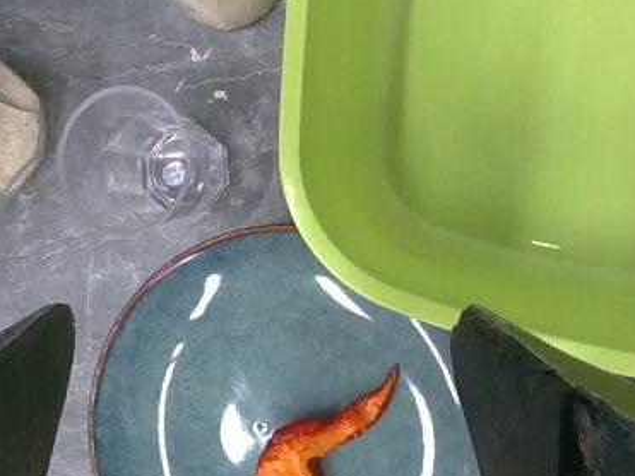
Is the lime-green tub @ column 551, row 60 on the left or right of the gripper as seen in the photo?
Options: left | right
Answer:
right
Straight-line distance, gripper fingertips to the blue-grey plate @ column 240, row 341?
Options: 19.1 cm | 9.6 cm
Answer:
19.1 cm
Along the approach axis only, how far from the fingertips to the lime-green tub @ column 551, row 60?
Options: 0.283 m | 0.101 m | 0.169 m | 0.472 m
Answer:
0.169 m
